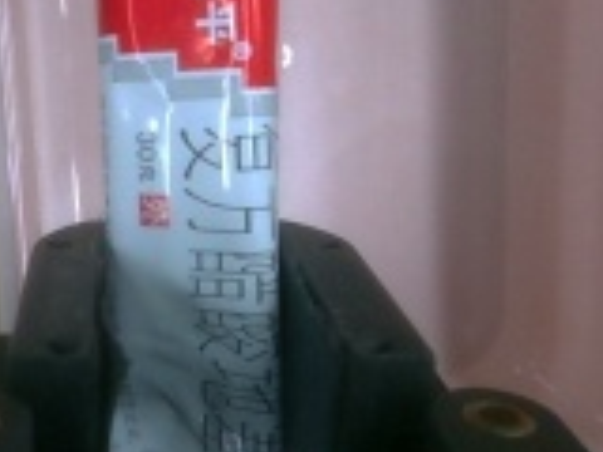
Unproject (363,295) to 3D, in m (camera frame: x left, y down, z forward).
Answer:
(-0.005, 0.007, 0.082)

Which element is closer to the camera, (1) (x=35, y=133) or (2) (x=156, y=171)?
(2) (x=156, y=171)

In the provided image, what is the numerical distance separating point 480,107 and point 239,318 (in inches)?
8.10

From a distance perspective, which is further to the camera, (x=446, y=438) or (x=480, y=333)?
(x=480, y=333)

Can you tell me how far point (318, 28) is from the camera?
250mm

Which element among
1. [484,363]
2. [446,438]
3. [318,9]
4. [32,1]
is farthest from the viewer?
[484,363]

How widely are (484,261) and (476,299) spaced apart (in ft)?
0.041

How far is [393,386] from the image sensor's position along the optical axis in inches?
2.84

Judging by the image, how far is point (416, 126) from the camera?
0.266 m

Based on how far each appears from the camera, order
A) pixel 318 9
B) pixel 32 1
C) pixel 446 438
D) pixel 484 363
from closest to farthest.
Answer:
pixel 446 438 → pixel 32 1 → pixel 318 9 → pixel 484 363

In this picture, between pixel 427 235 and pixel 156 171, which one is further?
pixel 427 235

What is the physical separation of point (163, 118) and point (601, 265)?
0.627 feet

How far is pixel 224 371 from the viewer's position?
79 mm

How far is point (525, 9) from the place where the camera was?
26.1 centimetres

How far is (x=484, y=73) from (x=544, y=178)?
37 millimetres

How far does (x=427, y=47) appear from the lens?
262mm

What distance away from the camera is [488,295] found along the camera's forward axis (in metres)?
0.281

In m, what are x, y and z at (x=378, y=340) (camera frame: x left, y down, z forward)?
(-0.006, 0.010, 0.074)

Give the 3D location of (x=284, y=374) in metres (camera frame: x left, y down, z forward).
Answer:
(0.002, 0.015, 0.083)

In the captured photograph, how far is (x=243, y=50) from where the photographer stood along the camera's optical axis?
0.071 m

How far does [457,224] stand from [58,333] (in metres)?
0.218

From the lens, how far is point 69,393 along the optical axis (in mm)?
66
